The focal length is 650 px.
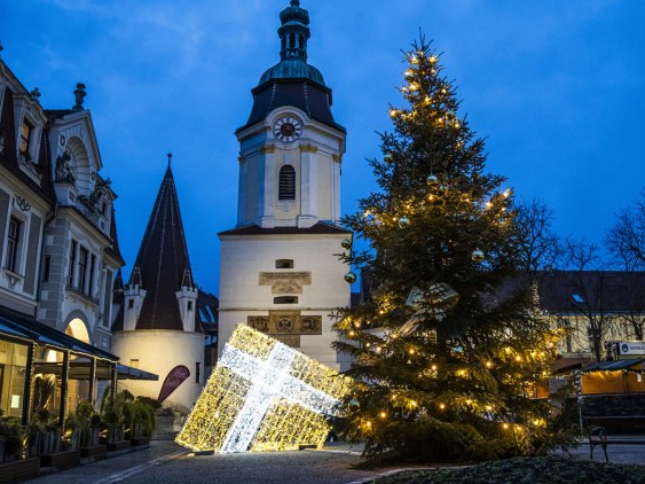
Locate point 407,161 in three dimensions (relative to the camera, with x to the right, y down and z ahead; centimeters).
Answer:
(173, -164, 1314)

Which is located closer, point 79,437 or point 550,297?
point 79,437

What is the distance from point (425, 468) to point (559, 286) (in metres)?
45.0

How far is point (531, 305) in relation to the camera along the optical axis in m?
12.1

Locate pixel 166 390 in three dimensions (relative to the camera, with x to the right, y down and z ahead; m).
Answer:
(-8.32, 7.95, 35.52)

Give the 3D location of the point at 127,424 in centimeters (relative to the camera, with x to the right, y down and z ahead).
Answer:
(-612, 576, 2097)

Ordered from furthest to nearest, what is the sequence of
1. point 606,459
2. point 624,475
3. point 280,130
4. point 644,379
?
point 280,130, point 644,379, point 606,459, point 624,475

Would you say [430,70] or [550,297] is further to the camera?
[550,297]

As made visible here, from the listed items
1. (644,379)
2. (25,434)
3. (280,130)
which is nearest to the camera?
(25,434)

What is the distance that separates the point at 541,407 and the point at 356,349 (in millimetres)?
3465

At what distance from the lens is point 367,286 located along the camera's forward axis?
5617cm

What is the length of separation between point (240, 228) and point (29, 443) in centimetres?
2540

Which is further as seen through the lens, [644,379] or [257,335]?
[644,379]

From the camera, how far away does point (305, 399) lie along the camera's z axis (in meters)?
17.6

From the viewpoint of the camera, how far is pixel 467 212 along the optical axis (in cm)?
1211

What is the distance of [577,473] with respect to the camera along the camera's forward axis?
783cm

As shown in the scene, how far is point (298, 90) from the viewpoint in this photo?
138 ft

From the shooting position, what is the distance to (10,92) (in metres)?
21.0

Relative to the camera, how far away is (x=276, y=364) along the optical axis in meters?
17.4

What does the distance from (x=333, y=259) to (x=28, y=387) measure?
24.2 m

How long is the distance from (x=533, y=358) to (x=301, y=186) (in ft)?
93.7

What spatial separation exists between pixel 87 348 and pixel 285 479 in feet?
34.3

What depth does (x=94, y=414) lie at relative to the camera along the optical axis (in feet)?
60.0
